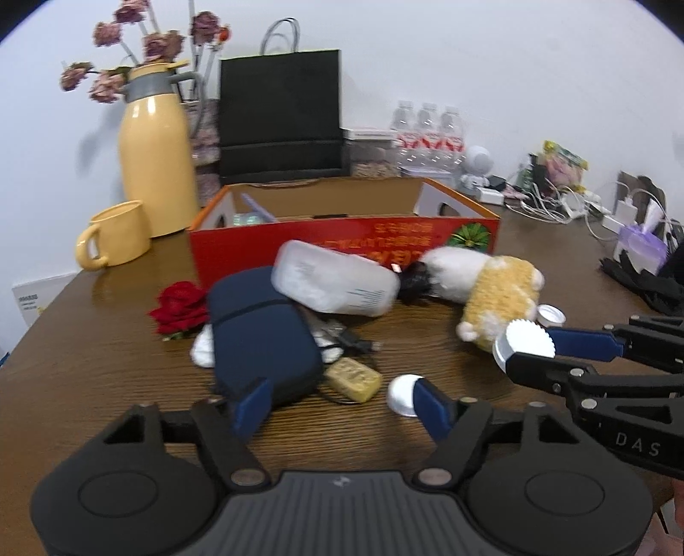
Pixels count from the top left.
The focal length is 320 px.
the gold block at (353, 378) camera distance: 19.9 cm
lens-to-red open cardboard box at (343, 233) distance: 29.5 cm
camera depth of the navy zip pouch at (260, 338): 20.1 cm
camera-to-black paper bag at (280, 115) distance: 54.4 cm
